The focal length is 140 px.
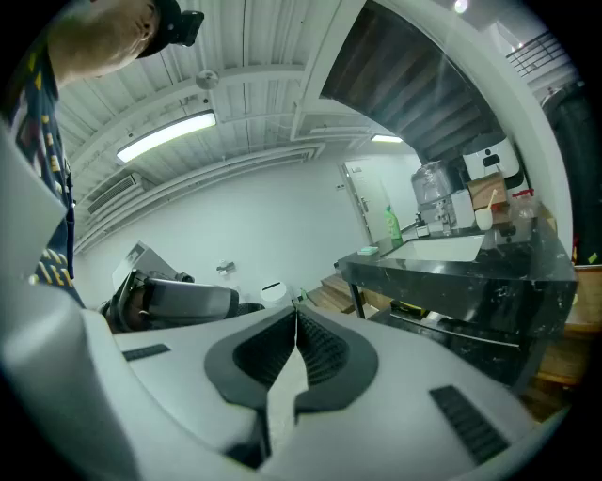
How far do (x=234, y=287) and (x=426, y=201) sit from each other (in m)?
3.00

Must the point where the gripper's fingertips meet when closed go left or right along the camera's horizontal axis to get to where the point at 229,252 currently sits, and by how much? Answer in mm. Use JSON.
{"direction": "left", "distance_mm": 1169}

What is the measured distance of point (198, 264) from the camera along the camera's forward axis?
6.811 feet

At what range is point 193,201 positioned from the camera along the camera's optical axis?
2.13m

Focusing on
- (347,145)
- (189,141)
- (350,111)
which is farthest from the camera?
(347,145)

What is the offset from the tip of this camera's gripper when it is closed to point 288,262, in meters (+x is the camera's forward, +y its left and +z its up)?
(2.330, 0.206, -0.374)

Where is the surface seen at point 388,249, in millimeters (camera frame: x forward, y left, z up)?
(724, -496, -64)

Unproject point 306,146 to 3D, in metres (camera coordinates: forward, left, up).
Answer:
(2.215, -0.097, 1.597)

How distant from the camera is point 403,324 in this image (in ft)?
2.20

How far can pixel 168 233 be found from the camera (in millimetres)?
1982

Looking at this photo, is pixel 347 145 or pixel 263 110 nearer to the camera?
pixel 263 110

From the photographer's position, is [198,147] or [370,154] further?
[370,154]

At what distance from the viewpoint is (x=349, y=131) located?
227.7 centimetres

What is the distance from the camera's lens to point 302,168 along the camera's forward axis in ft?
8.72

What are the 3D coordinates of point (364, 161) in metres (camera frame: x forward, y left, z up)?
(3.008, -1.534, 1.852)

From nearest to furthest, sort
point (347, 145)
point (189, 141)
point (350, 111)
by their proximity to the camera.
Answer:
point (189, 141)
point (350, 111)
point (347, 145)

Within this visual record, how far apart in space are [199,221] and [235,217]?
0.64 metres

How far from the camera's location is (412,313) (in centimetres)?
70.9

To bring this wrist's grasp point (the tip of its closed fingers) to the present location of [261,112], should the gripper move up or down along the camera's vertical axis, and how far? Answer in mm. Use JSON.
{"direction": "up", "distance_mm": 1767}

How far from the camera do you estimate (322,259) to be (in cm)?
258.6

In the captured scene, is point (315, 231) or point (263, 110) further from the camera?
point (315, 231)

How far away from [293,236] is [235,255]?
3.384 ft

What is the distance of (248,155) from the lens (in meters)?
1.96

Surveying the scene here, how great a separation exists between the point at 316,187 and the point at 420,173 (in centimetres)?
178.8

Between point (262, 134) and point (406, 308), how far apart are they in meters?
2.84

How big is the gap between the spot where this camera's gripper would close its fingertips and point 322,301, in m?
2.10

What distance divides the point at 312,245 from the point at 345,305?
1.22 meters
